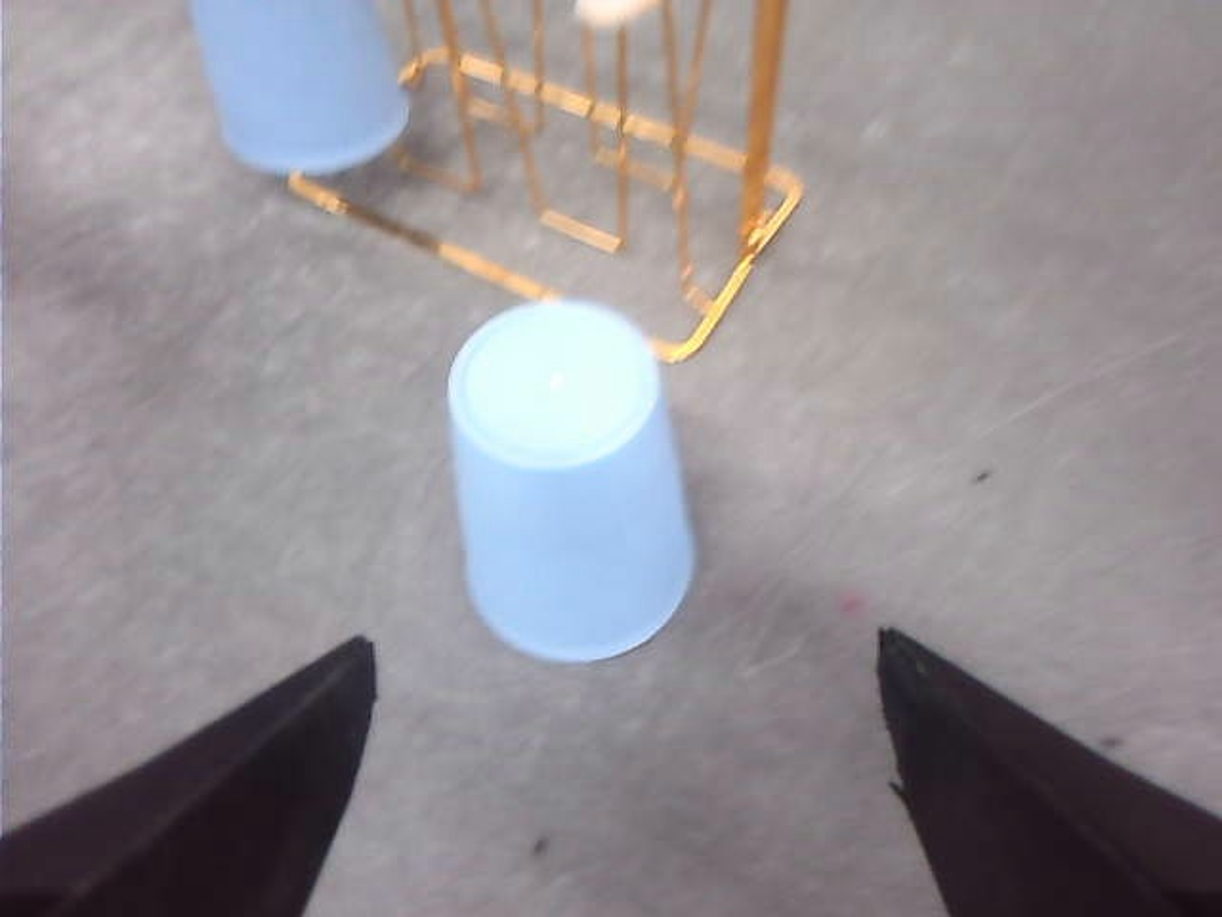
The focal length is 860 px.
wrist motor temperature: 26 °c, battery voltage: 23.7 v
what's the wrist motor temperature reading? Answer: 26 °c
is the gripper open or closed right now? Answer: the gripper is open, with its two fingers spread apart.
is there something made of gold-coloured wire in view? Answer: yes, there is
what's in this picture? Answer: two pale blue cups sit upside down on a scuffed grey surface by a gold wire rack, with two dark gripper fingers at the bottom.
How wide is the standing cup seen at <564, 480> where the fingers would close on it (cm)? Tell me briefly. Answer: Probably around 6.6 centimetres.
